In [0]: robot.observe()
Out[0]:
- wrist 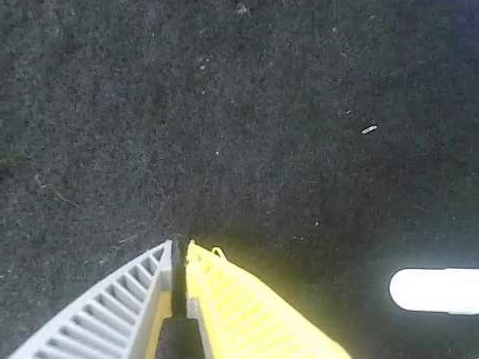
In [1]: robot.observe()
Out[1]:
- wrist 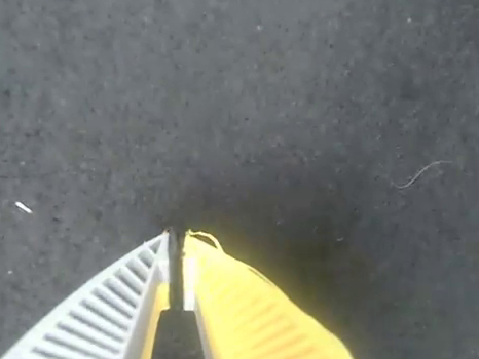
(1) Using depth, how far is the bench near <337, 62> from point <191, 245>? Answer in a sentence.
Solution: Between the bench near <337, 62> and point <191, 245>, the distance is 7.2 cm.
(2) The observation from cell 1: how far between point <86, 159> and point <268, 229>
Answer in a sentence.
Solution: Measured point to point, point <86, 159> and point <268, 229> are 6.2 cm apart.
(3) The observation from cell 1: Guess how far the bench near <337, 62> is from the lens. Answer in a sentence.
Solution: The distance between the lens and the bench near <337, 62> is 14.4 cm.
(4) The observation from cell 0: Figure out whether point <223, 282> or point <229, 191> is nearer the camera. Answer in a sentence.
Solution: Of point <223, 282> and point <229, 191>, the one nearer the lens is point <223, 282>.
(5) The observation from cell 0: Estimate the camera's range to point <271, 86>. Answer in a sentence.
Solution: The distance between the camera and point <271, 86> comes out to 14.1 cm.
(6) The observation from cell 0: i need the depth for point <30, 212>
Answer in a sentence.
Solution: The image puts point <30, 212> at a depth of 13.8 cm.
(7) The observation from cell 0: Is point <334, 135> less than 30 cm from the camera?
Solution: yes
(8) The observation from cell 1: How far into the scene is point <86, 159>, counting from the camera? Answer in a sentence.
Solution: The image puts point <86, 159> at a depth of 13.3 cm.
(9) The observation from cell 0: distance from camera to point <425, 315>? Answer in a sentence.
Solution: The scene depth at point <425, 315> is 13.6 cm.
